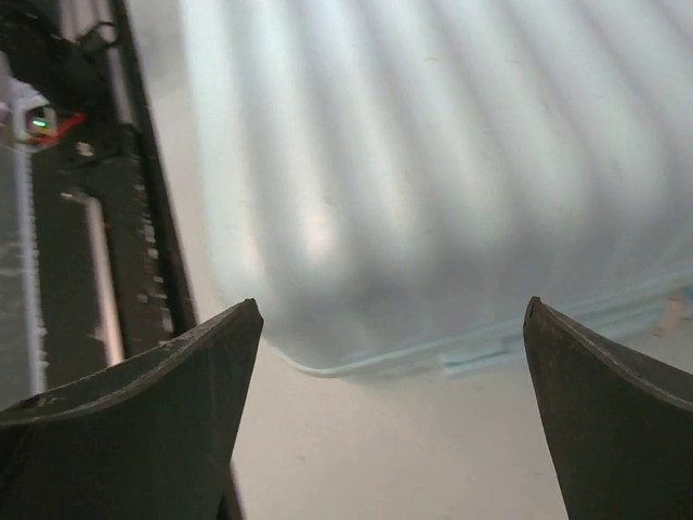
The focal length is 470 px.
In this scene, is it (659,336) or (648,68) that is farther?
(659,336)

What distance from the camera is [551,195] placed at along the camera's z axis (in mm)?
178

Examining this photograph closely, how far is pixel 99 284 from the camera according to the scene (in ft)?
1.567

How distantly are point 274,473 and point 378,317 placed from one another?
242mm

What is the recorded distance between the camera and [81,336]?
1.501 feet

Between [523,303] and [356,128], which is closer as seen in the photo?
[356,128]

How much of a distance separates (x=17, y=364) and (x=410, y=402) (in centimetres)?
36.3

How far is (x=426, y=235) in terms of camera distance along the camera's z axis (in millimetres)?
177

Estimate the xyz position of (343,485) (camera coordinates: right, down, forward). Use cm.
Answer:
(-0.1, 17.7, 36.7)

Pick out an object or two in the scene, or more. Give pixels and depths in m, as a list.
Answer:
- shell [474, 161]: 0.180 m

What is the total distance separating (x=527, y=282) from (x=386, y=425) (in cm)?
22.1

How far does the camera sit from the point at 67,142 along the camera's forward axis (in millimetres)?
551

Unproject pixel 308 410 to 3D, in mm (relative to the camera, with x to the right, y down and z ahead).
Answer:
(-31, 125, 395)

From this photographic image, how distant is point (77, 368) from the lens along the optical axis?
44.5cm

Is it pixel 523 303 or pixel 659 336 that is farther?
pixel 659 336

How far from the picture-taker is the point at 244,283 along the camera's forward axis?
0.188 metres

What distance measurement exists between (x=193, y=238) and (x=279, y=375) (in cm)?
17.0

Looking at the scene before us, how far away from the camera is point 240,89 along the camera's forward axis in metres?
0.215
